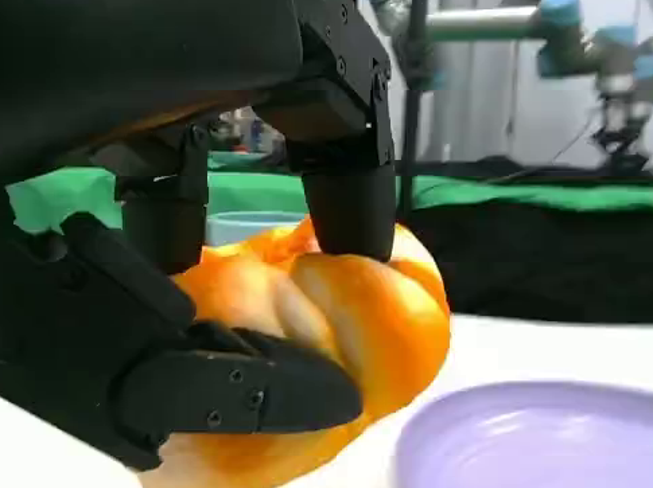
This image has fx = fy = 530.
Work out how far the plate @ (574, 468) is from the camera's viewpoint. Measure in centimetres.
=> roughly 25.4 cm
What depth would a depth sensor at the camera report for the spot at (558, 98)? Measure in centimetres.
=> roughly 184.5 cm
Which one's nearer, the spot at (575, 135) or the spot at (484, 459)?
=> the spot at (484, 459)
